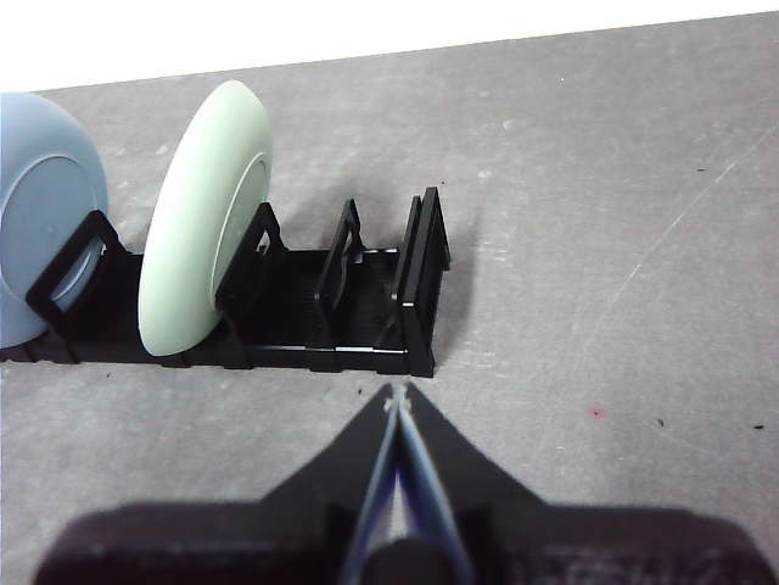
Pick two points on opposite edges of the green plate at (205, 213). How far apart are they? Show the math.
True size ≈ 17.9 cm
Edge pixels: (151, 353), (252, 93)
Size in pixels = √((252 − 151)² + (353 − 93)²) = 279 px
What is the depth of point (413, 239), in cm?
37.8
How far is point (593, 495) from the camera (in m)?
0.31
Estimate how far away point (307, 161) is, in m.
0.60
